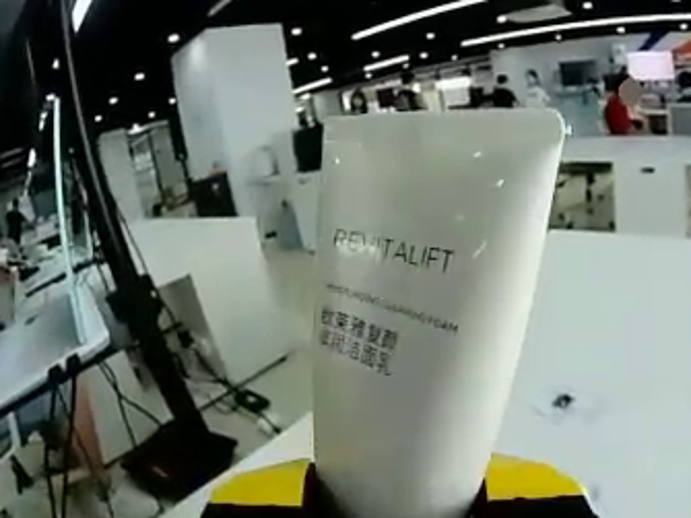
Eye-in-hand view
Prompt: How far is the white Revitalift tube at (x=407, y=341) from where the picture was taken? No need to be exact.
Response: From where the picture was taken, the white Revitalift tube at (x=407, y=341) is about 7 centimetres away.

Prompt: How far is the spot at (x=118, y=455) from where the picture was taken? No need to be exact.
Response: From where the picture was taken, the spot at (x=118, y=455) is about 160 centimetres away.

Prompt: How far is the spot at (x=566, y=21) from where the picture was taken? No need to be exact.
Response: From where the picture was taken, the spot at (x=566, y=21) is about 490 centimetres away.

